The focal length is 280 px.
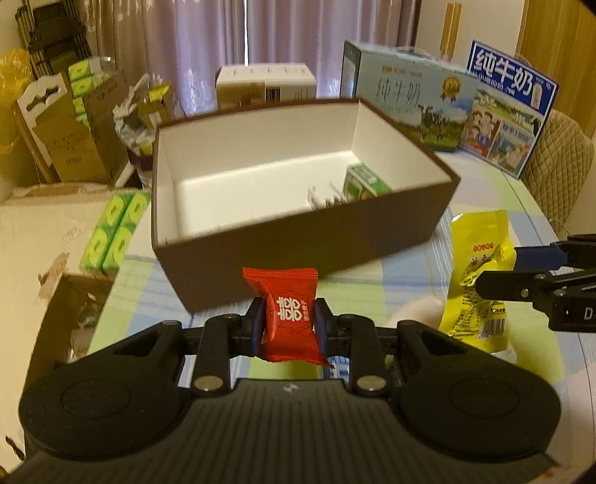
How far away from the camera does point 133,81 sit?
4.155 ft

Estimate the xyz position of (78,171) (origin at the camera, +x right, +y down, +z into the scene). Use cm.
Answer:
(-84.8, -25.9, 84.9)

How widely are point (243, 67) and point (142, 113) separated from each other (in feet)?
1.971

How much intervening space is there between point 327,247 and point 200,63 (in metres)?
1.454

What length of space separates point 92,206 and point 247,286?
0.849 meters

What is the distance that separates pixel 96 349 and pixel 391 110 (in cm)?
61.1

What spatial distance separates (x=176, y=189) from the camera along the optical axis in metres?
0.425

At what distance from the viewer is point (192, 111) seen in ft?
4.744

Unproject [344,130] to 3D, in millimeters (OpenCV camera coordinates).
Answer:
(96, -194, 474)

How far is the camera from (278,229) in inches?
9.26

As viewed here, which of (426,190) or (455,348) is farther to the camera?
(426,190)

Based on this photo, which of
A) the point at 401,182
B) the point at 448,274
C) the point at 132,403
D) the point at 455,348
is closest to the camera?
the point at 132,403

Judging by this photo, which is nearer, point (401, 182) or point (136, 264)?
point (136, 264)

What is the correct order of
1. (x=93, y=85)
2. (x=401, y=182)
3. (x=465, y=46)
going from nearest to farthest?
(x=401, y=182) < (x=465, y=46) < (x=93, y=85)

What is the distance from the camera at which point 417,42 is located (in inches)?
39.48

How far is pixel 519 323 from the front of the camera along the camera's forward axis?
0.908 feet

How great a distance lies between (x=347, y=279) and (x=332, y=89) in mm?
1335

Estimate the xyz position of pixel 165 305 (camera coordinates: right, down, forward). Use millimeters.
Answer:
(-146, 80, 293)

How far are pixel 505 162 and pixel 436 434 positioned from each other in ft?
2.379

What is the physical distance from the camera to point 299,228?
0.243 metres

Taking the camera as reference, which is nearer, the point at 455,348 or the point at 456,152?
the point at 455,348

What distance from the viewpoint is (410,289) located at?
0.322 metres

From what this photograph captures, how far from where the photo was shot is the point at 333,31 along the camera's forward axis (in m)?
1.103
